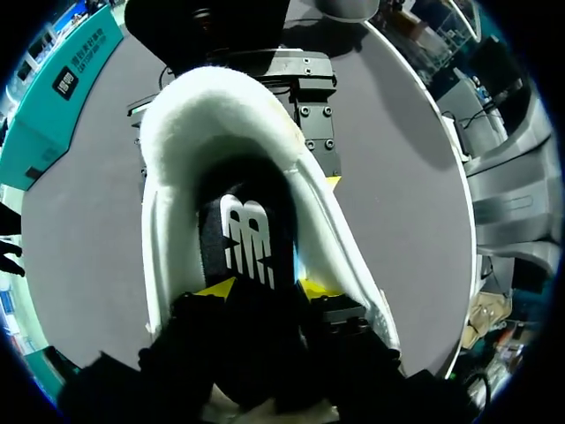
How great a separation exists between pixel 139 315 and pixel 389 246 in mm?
260

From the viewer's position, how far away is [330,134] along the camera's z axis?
100 mm

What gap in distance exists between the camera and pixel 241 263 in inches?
4.25

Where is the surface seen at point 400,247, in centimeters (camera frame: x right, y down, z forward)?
(12.5, 3.7, 15.7)

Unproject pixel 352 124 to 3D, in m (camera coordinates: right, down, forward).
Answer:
(0.080, -0.091, 0.171)

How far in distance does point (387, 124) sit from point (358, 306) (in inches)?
8.13

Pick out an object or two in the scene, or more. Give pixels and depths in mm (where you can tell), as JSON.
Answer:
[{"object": "black insole", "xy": [248, 243], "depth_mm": 108}, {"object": "fleecy collar", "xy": [177, 150]}]

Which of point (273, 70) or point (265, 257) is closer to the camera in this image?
point (273, 70)

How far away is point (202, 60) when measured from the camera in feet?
0.236

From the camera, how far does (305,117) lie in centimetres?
9.7

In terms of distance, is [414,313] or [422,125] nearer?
[414,313]

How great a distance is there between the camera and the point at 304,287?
9.4 centimetres

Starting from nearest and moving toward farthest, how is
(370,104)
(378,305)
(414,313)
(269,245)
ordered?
(378,305) → (269,245) → (414,313) → (370,104)

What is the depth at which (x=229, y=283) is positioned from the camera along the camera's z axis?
100 millimetres

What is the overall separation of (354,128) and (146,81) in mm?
274

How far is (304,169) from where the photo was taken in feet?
0.213

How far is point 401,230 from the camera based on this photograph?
0.159m

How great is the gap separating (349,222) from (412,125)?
0.176 meters
